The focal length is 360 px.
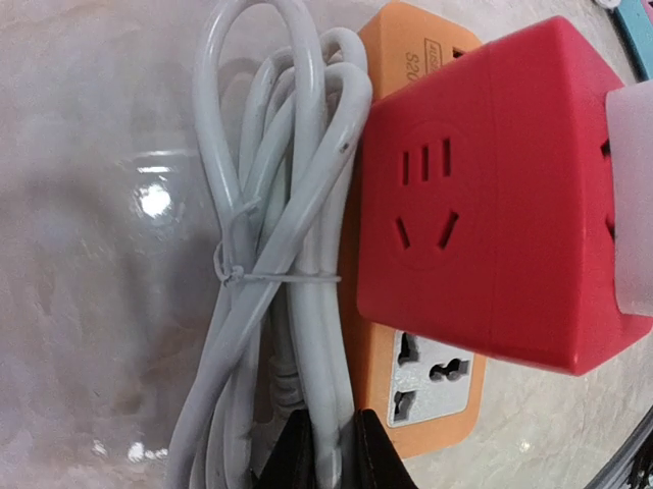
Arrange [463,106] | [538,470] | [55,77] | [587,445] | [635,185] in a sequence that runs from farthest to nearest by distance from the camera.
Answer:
[587,445], [538,470], [55,77], [463,106], [635,185]

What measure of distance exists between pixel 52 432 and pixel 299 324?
0.10 metres

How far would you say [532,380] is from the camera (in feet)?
0.57

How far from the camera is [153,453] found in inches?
3.99

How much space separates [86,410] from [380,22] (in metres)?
0.16

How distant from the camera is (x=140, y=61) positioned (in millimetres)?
102

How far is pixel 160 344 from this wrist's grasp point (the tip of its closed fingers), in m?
0.06

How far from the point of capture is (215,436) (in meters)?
0.09

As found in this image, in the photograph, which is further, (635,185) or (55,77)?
(55,77)

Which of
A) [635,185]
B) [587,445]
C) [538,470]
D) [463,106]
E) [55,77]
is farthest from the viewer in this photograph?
[587,445]

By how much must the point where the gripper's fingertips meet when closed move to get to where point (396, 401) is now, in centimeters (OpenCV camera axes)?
(2.0, -0.2, 1.0)

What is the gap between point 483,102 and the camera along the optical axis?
0.06 meters

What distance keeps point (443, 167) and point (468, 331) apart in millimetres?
34

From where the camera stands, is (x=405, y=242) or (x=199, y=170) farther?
(x=199, y=170)

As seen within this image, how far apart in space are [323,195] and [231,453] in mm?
72

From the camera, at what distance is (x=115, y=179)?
0.328 ft

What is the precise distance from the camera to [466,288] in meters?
0.07

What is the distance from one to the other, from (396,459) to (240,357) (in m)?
0.04

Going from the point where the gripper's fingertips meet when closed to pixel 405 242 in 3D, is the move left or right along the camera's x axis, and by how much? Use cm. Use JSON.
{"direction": "right", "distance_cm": 1.7}

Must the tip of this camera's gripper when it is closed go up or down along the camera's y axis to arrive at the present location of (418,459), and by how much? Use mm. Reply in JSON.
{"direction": "down", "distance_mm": 48}

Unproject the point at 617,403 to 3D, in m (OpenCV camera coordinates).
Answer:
(0.265, 0.145, 0.231)

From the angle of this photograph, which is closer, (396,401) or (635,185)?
(635,185)

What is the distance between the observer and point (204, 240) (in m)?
0.11

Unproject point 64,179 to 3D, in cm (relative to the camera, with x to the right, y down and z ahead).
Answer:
(-8.4, -2.1, 9.3)

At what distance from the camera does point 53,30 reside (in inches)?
3.45

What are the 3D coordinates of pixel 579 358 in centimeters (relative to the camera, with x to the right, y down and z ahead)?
(4.1, 1.8, 4.7)

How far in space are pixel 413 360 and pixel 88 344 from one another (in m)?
0.10
